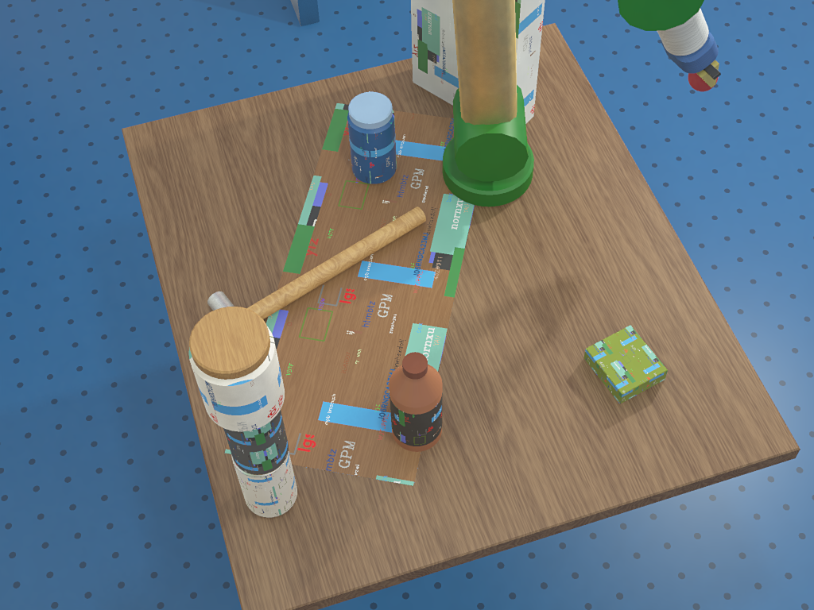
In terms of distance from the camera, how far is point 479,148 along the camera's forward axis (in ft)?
5.354

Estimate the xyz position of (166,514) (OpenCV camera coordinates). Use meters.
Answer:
(-0.440, 0.384, 2.149)

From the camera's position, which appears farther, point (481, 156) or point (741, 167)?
point (741, 167)

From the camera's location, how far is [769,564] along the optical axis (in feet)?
6.794

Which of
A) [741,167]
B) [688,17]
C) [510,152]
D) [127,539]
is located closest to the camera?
[688,17]

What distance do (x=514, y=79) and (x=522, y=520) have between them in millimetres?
585

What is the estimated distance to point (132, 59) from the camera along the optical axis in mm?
2820

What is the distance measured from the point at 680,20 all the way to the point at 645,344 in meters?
0.421

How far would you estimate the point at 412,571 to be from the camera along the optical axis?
1413 millimetres

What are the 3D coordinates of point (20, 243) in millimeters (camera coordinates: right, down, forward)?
(-827, -132, 2511)

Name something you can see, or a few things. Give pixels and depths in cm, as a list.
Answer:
- bottle (416, 403): 140.4 cm
- jar (372, 137): 166.3 cm

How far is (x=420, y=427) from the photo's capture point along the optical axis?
1.448 meters

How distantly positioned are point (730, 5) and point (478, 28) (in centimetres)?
162.2

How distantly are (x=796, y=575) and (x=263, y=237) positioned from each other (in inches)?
44.04

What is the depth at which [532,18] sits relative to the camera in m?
1.633

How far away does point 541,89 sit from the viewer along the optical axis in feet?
6.094

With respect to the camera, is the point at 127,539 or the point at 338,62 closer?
the point at 127,539

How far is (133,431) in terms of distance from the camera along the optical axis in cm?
224.7
